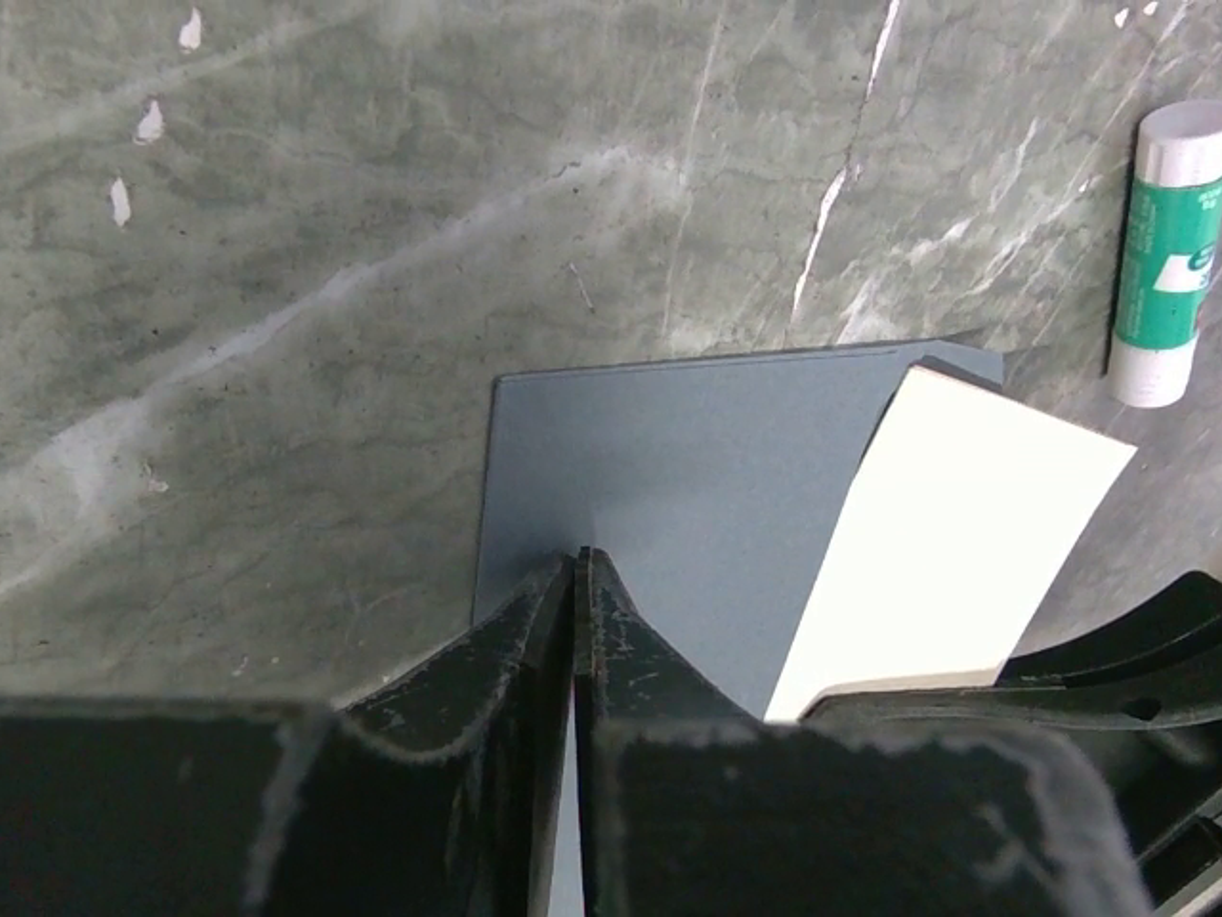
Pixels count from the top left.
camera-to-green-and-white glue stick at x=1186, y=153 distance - 18.4 cm
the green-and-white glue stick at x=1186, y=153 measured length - 8.2 cm
